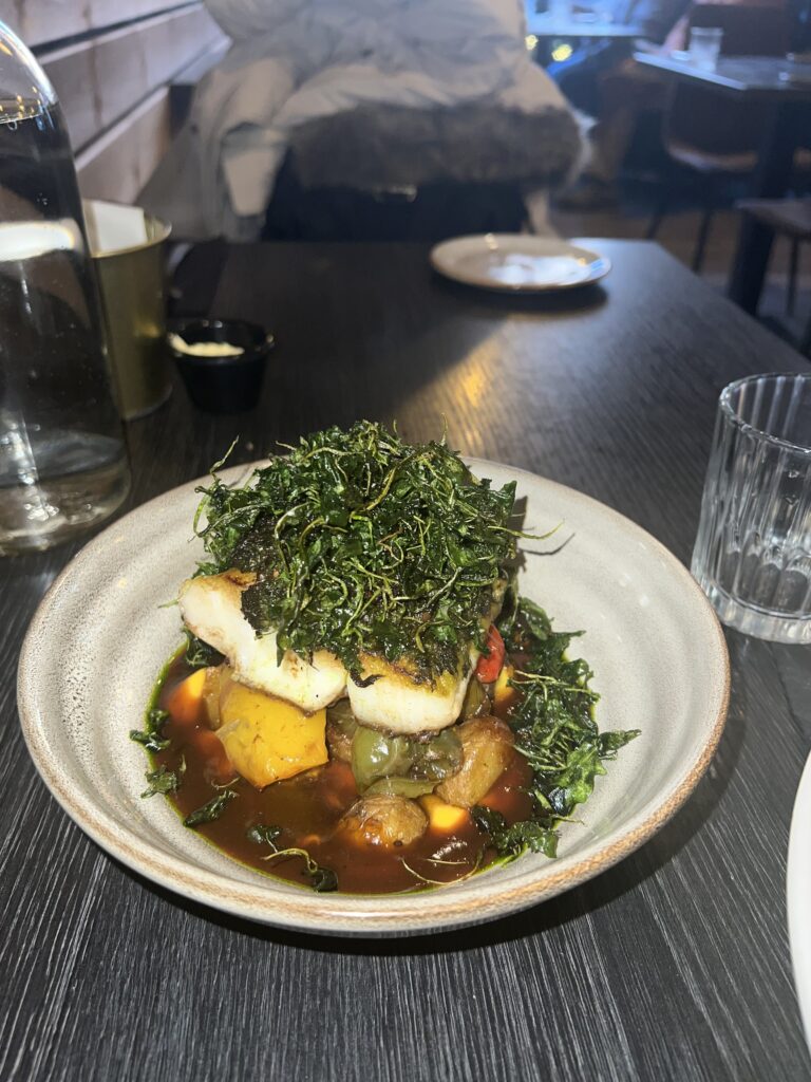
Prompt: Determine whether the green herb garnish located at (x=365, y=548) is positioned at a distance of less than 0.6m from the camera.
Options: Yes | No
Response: Yes

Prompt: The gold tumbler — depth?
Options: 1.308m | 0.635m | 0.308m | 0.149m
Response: 0.635m

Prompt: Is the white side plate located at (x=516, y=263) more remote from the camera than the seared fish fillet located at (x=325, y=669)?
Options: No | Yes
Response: Yes

